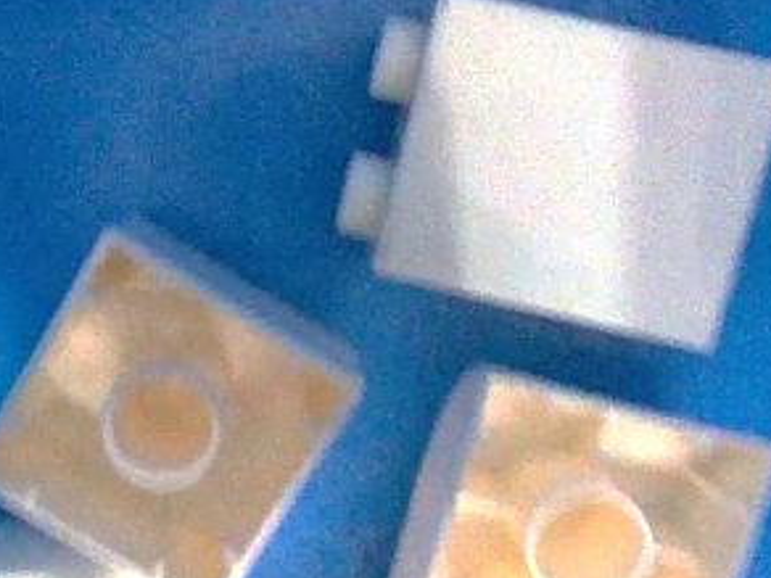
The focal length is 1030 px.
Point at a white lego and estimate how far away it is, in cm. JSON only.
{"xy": [584, 159], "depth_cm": 11.1}
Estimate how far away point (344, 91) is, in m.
0.125
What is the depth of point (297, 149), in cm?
12.6
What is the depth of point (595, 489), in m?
0.109
